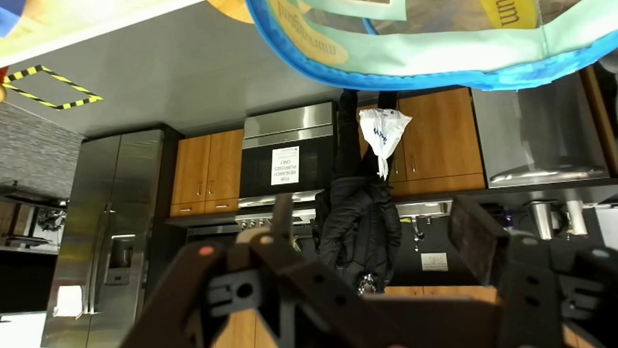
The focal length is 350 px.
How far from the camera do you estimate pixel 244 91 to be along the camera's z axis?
225.2 centimetres

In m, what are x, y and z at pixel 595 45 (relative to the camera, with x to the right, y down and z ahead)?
(0.206, -0.093, 0.256)

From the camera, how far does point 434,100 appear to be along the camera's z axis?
1942 mm

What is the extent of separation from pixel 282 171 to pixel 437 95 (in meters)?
1.025

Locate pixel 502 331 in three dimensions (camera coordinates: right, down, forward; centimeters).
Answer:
(4.0, 3.3, 7.3)

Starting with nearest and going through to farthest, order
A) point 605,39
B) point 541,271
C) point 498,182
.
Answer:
point 541,271 < point 605,39 < point 498,182

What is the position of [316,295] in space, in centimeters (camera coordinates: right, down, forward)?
(0.2, 2.9, 8.6)

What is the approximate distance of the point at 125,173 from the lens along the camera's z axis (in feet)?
8.549

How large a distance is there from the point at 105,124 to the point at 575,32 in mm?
2953

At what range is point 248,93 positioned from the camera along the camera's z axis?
2264 millimetres

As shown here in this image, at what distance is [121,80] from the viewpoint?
2.139 meters

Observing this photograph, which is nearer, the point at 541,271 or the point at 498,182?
the point at 541,271

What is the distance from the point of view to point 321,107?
231.5 centimetres

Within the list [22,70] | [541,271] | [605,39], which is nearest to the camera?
[541,271]

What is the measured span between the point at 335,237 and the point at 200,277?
5.286ft

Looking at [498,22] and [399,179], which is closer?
[498,22]

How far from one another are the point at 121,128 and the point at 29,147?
0.949 metres

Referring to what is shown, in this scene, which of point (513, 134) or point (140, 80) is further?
point (140, 80)

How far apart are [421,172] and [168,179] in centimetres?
177.7

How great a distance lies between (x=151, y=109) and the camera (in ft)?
8.020

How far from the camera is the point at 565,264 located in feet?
0.372

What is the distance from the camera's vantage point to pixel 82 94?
2.266 metres

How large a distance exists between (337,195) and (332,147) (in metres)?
0.502
